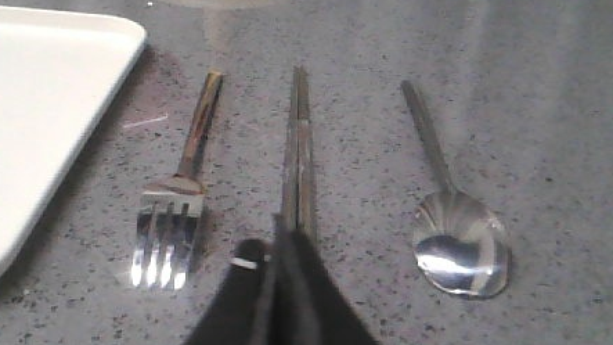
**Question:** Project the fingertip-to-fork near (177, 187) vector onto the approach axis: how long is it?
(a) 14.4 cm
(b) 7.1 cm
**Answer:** (a) 14.4 cm

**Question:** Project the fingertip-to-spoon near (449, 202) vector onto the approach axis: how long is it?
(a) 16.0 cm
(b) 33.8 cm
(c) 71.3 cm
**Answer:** (a) 16.0 cm

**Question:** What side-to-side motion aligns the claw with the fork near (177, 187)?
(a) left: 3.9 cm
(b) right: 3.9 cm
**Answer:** (a) left: 3.9 cm

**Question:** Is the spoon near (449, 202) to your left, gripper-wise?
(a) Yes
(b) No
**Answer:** (b) No

